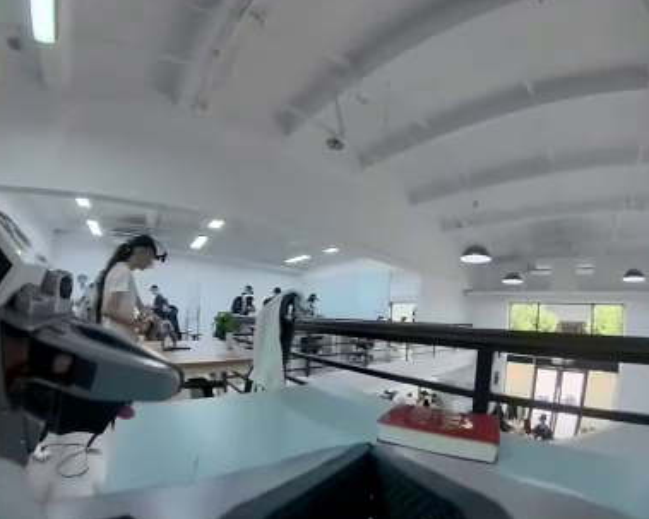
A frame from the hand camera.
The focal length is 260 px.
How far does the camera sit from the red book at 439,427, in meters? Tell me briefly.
0.43 m, roughly.

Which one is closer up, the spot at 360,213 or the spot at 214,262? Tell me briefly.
The spot at 360,213, it seems.

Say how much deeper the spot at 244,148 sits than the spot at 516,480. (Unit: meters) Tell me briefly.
I'd say 3.30 m.

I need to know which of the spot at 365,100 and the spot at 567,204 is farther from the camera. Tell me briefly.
Probably the spot at 567,204.

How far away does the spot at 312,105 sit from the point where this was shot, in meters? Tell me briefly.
Estimated at 3.20 m.

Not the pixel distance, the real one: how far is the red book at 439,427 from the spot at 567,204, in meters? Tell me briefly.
5.65 m or so.

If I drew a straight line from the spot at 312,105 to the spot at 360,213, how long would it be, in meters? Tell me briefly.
Around 1.94 m.

